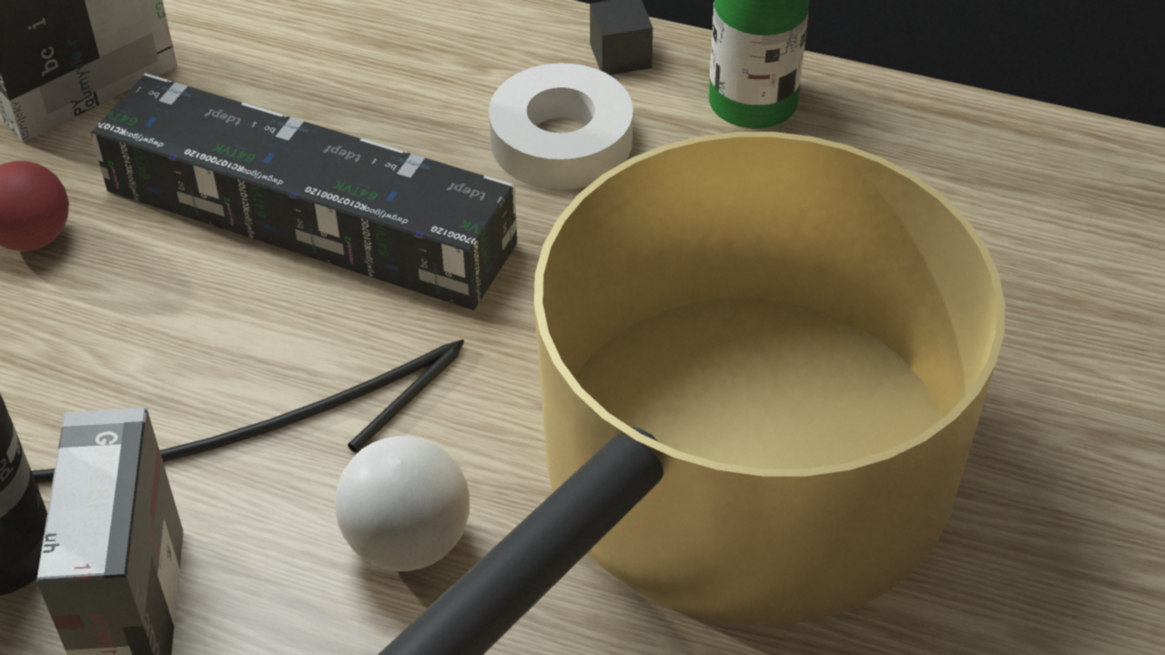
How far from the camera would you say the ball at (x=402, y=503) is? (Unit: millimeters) 645mm
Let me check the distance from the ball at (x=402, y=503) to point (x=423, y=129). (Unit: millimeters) 256mm
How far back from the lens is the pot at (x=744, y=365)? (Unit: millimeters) 743mm
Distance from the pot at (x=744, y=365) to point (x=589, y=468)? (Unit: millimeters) 168mm
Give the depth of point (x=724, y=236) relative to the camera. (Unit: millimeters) 741mm
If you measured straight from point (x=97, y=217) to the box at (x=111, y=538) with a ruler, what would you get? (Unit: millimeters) 251mm
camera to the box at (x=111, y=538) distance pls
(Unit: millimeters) 598mm
